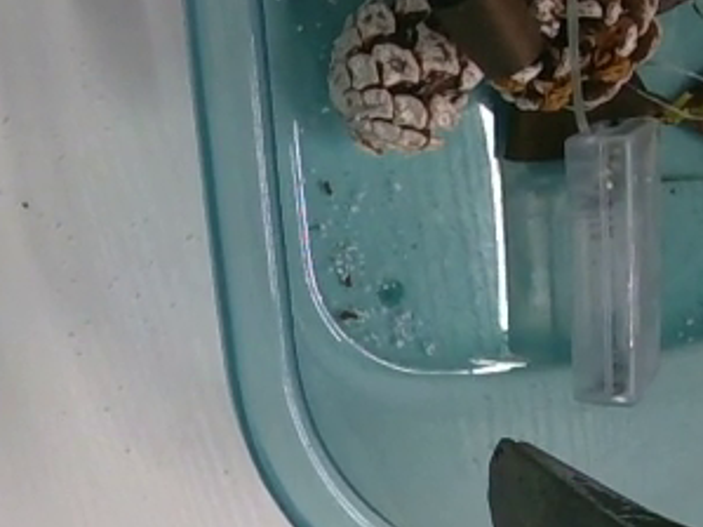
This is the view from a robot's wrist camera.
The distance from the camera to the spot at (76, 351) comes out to 0.26 m.
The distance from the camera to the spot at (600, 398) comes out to 0.27 m.
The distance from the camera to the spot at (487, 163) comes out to 0.28 m.
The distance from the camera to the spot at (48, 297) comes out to 0.25 m.
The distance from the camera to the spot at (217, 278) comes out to 0.18 m.
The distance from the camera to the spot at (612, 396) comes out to 0.27 m.
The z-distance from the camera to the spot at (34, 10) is 0.24 m.
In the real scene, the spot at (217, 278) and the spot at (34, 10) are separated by 0.11 m, point to point.
